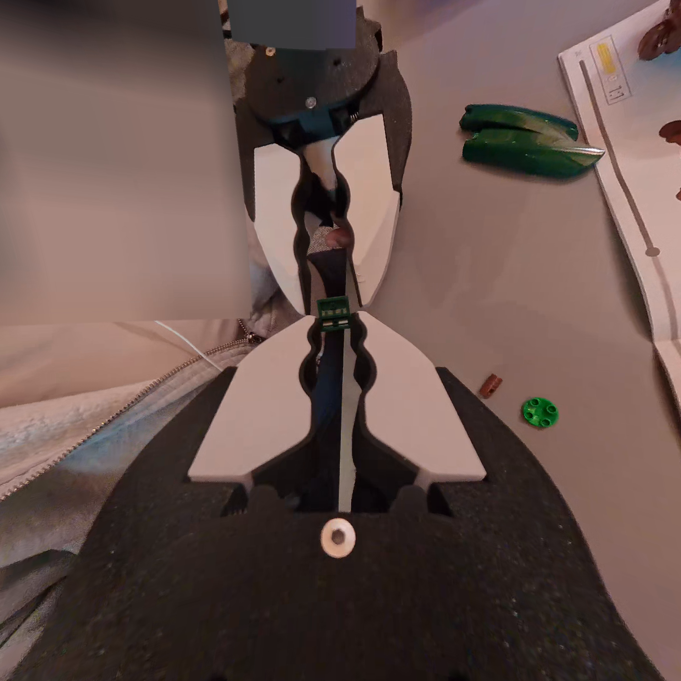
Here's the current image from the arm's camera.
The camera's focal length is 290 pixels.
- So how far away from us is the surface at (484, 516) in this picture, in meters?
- 0.056 meters
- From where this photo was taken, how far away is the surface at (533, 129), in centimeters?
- 17.9 centimeters
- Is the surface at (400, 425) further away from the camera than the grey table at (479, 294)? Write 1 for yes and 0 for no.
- 0
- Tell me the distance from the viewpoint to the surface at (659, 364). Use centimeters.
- 13.9 centimeters
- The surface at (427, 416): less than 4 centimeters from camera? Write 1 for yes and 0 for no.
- 0
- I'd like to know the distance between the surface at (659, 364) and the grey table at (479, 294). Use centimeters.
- 9.1 centimeters
